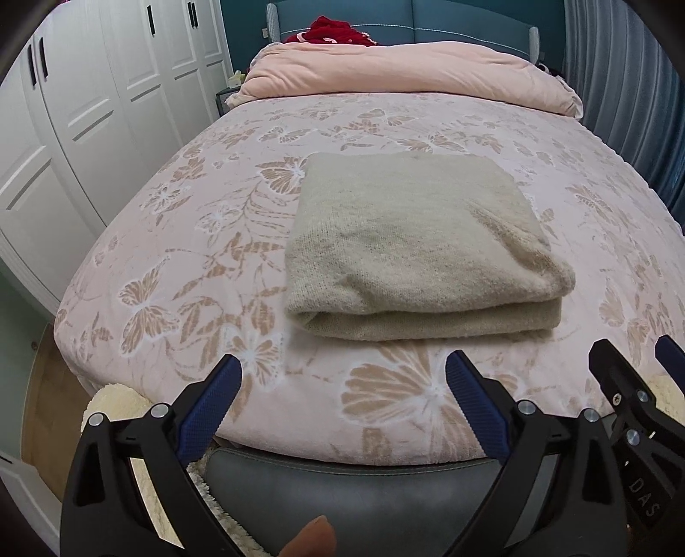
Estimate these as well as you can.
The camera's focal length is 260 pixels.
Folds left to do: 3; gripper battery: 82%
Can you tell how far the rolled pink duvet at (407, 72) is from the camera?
0.745 m
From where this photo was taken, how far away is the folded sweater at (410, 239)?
0.200 m
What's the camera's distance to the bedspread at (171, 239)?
0.318 m
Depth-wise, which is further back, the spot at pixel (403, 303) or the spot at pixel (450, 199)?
The spot at pixel (450, 199)
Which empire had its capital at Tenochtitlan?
The Aztec Empire
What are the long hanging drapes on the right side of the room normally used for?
Curtains are normally used to block light and give privacy at a window.
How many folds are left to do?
There are 3 folds left to do.
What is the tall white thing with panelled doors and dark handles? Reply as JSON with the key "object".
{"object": "wardrobe"}
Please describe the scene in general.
This is a bedroom with a large bed covered in pale fabric with a leaf and butterfly pattern. A folded, fuzzy, light-coloured knit item lies on the bed, with a pink cover bunched up near the headboard. A dark gripper with blue pads reaches in from the bottom of the view.
